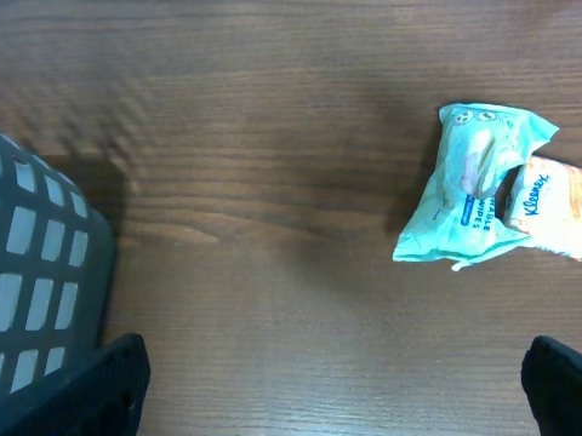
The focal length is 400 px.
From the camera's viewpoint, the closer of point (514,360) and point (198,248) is point (514,360).
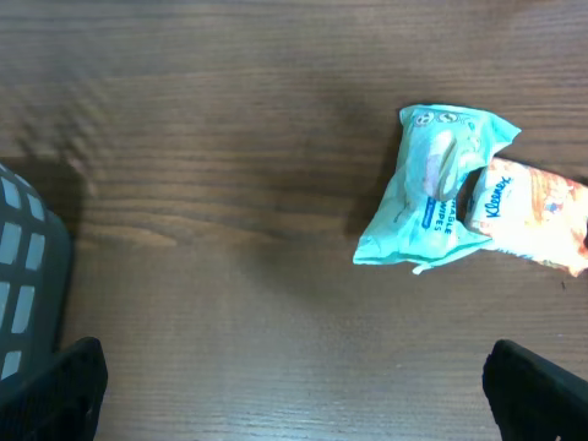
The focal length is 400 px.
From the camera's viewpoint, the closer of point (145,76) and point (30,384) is point (30,384).
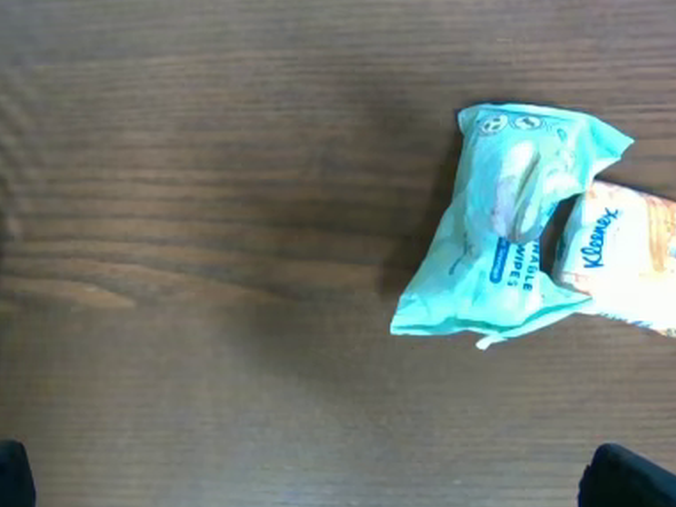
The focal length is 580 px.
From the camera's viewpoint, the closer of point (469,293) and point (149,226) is point (469,293).
